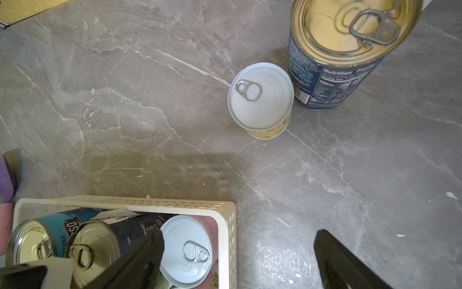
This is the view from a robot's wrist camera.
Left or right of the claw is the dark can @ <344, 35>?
Right.
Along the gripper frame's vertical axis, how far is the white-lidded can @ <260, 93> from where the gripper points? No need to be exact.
The gripper should go 0.05 m up.
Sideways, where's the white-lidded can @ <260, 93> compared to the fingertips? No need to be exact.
Probably 0.03 m to the right.
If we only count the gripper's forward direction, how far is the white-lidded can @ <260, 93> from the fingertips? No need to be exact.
0.13 m more.
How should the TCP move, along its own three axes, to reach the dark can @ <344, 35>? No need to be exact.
Shift 0.08 m to the right, 0.10 m up and 0.09 m forward.
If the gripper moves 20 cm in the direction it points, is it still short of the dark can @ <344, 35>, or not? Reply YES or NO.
NO
